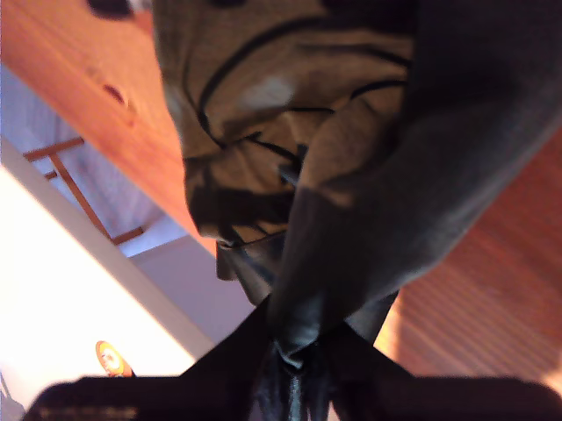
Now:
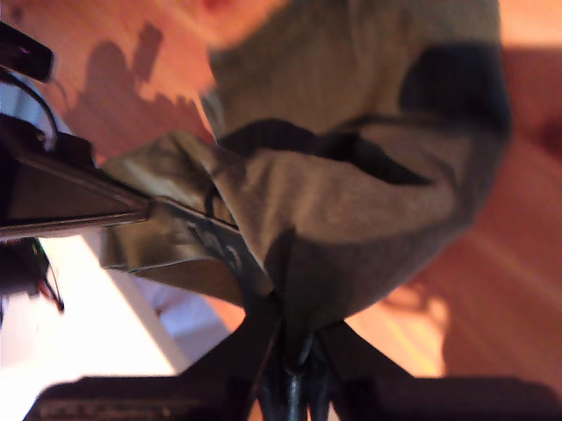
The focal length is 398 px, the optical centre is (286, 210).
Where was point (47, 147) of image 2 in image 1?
moved
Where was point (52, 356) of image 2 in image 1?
[1, 297]
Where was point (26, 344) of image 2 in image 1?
out of view
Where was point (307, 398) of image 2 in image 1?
on the gripper
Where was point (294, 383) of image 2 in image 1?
moved
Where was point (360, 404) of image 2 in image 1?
on the gripper
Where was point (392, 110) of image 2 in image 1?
out of view
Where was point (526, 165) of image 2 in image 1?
out of view
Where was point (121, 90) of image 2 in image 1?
out of view
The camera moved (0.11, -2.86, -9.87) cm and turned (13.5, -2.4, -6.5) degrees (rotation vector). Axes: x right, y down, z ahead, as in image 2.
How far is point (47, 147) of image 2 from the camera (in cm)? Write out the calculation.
Same point in image 1: it moved, so can't triangulate
Depth ≈ 22.4 cm
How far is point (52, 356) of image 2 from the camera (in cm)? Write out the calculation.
Same point in image 1: (1, 297)
Lens distortion: small
Corrected for the turn = (1, 297) rotated by (-13.5, 2.4, 6.5) degrees = (-8, 363)
Parallax in x = -8 - 52 = -60 px
Pixels from centre = -8 - 286 = -294 px
Depth = (focal length · move right - pixels from centre · move ahead) / parallax = (398 · 0.11 - (-294) · (-9.87)) / (-60) = (43.78 - 2901.78) / (-60) = -2858 / (-60) = 47.6 cm
